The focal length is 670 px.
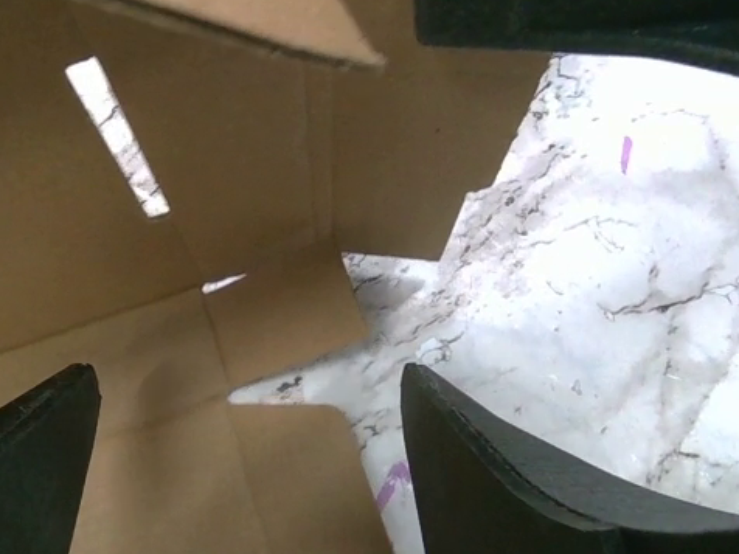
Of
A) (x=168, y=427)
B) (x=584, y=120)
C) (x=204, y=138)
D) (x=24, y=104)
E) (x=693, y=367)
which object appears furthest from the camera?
(x=584, y=120)

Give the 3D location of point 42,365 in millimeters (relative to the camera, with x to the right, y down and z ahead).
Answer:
(-86, 23, 166)

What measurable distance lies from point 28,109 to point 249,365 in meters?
0.093

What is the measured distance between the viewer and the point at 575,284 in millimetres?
189

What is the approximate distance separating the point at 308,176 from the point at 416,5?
5.5 centimetres

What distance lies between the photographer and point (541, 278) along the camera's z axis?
0.189m

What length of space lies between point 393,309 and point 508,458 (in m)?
0.090

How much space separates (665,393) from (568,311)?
0.031 meters

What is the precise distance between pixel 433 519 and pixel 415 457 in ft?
0.055

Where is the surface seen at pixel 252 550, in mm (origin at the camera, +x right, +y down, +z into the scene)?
(-28, 66, 158)

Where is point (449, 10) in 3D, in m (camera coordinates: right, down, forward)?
(0.009, -0.032, 0.084)

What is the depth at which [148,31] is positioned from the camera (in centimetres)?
8.7

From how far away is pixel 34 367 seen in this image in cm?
16.5

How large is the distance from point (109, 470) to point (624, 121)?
6.83 inches

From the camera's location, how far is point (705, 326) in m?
0.189

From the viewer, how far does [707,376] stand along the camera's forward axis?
0.185 meters

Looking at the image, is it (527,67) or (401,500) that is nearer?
(527,67)

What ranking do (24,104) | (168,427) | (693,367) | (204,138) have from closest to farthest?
(24,104) < (204,138) < (168,427) < (693,367)

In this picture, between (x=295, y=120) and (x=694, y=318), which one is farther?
(x=694, y=318)

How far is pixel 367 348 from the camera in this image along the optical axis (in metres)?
0.178

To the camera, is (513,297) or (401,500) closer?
(401,500)

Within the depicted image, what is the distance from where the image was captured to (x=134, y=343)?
0.170 metres

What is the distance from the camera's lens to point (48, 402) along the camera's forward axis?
0.111 metres
